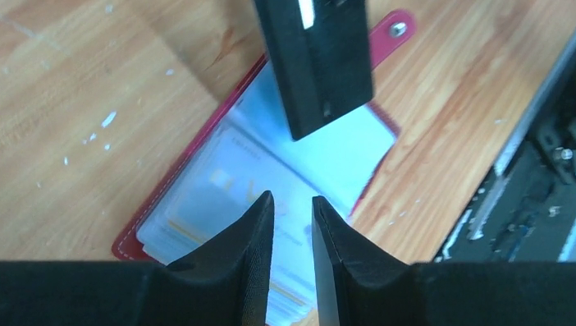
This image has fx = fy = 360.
Q: For my depth test, please say which of the surface at (468, 190) and the surface at (43, 250) is the farther object.
A: the surface at (468, 190)
Q: depth from camera for the surface at (164, 217)
A rough figure will do.
A: approximately 0.16 meters
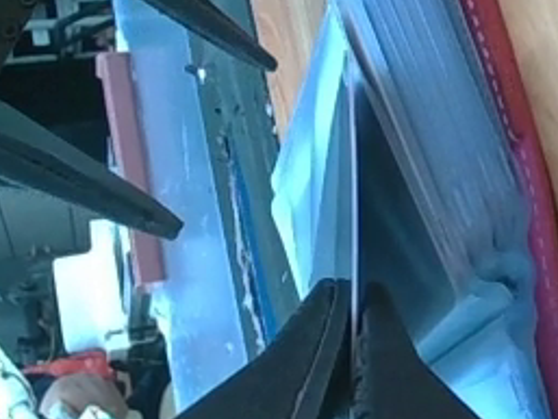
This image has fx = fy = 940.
Q: For my depth test, please say which of the surface at (53, 70) and the surface at (474, 146) is the farther object.
A: the surface at (53, 70)
Q: depth from camera for the surface at (309, 20)
A rough figure will do.
A: approximately 0.26 meters
